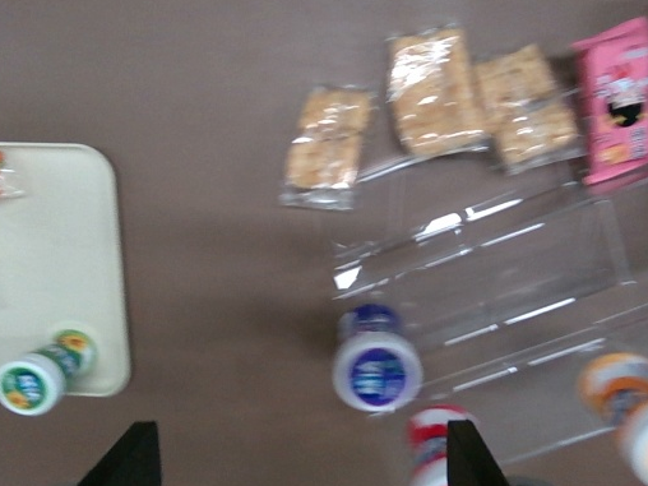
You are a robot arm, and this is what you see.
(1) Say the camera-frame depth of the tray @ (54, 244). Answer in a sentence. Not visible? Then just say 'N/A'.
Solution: Along the camera's viewing axis, the tray @ (54, 244) is 50.8 cm out.
